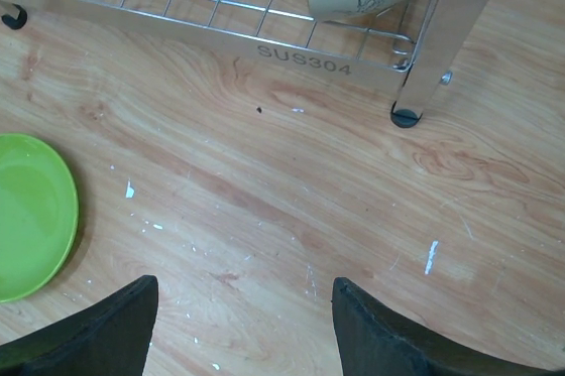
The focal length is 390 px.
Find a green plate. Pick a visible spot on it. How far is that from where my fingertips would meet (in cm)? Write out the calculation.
Where the fingertips would meet: pixel (243, 287), depth ≈ 14.9 cm
Green plate: pixel (8, 193), depth ≈ 35.7 cm
Forward = object depth - fingertip depth = 35.7 - 14.9 = 20.8 cm
Right of the fingertips ≈ -22.5 cm
Down from the fingertips ≈ -5.8 cm
Distance = √(forward² + right² + down²) = √(20.8² + (-22.5)² + (-5.8)²) = 31.2 cm
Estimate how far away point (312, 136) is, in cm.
31.8
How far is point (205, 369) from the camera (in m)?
0.317
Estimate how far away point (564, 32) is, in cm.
28.9
